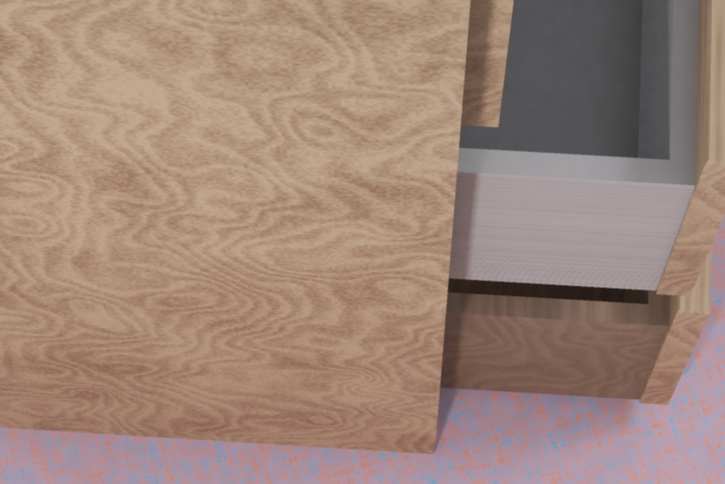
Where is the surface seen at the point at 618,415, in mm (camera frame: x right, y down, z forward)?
(109, 74, 971)

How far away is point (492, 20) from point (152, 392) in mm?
344

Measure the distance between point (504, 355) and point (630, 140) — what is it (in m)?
0.12

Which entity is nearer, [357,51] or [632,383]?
[357,51]

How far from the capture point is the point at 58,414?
0.94 metres

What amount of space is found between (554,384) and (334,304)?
201 millimetres

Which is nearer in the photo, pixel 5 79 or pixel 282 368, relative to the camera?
pixel 5 79

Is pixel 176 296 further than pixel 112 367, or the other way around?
pixel 112 367

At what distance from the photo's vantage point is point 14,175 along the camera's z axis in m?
0.66

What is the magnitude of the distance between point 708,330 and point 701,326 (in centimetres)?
14.1

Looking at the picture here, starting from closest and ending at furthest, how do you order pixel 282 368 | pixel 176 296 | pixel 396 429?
1. pixel 176 296
2. pixel 282 368
3. pixel 396 429

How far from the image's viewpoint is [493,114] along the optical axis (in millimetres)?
657

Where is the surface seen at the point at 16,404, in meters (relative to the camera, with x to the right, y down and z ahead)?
(-0.141, 0.066, 0.931)

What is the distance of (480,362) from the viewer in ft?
3.01

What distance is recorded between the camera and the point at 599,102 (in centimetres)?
83.2

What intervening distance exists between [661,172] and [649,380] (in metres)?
0.23

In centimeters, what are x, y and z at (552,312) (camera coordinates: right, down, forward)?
(7.1, 2.7, 85.5)

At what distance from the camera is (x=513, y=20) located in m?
0.84

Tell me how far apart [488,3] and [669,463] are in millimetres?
421

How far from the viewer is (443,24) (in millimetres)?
542

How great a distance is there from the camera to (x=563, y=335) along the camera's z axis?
87.4 cm

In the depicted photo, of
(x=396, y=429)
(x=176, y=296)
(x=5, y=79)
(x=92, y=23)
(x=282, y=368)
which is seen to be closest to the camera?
(x=92, y=23)

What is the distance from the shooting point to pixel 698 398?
973 millimetres
